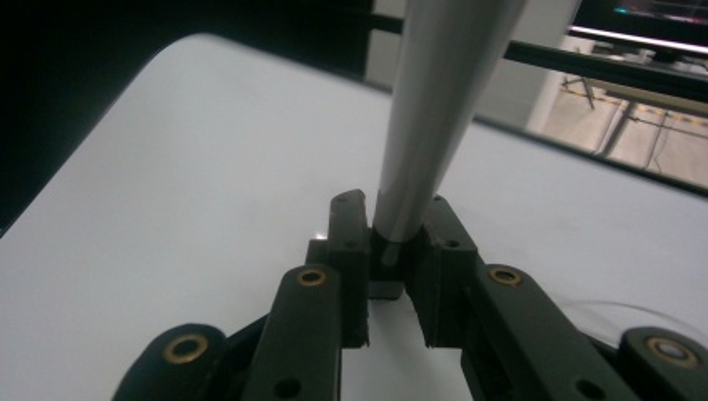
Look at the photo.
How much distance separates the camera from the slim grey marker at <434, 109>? 5.2 centimeters
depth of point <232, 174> 15.7 centimeters
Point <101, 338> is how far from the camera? 14.2 centimeters
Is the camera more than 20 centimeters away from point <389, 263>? no
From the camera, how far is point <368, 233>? 8.7 centimeters
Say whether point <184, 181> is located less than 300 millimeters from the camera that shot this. yes
